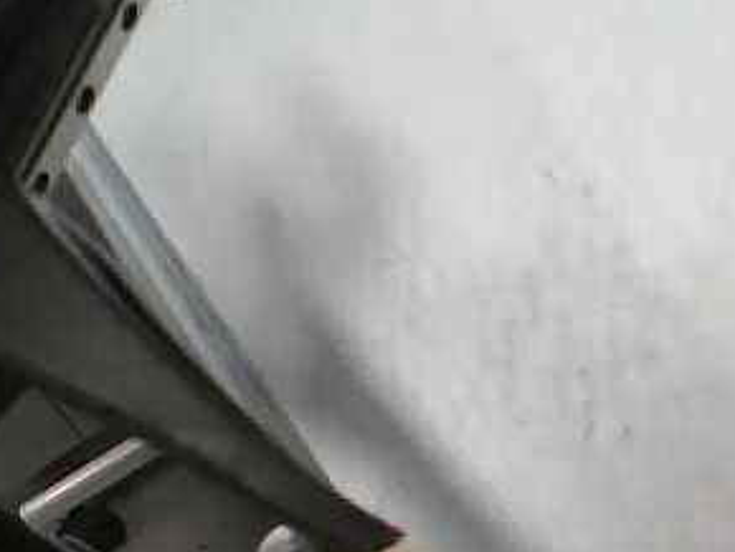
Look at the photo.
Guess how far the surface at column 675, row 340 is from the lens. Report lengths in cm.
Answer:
21.9 cm
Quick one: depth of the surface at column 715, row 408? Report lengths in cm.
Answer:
21.2 cm
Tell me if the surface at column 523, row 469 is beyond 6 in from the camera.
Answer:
yep
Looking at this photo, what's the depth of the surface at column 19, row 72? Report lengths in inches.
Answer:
7.3 in
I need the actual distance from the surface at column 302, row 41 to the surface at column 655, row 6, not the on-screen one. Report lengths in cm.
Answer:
11.1 cm
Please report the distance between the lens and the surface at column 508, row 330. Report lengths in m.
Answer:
0.252 m
